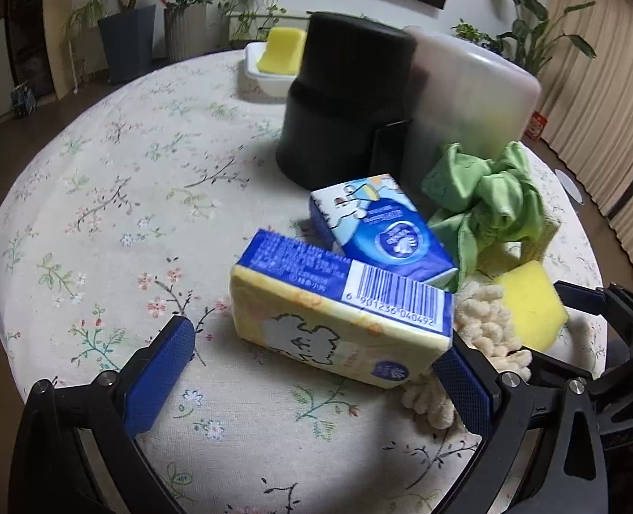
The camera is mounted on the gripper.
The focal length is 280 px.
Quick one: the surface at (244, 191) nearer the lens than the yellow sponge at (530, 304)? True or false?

False.

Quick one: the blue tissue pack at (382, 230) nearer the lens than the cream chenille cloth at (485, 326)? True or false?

False.

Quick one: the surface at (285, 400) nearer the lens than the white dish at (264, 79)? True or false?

True.

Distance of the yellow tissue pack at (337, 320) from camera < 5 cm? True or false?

False.

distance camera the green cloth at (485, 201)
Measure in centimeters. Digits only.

14.0

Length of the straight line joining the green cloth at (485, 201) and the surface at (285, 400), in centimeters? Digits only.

15.0

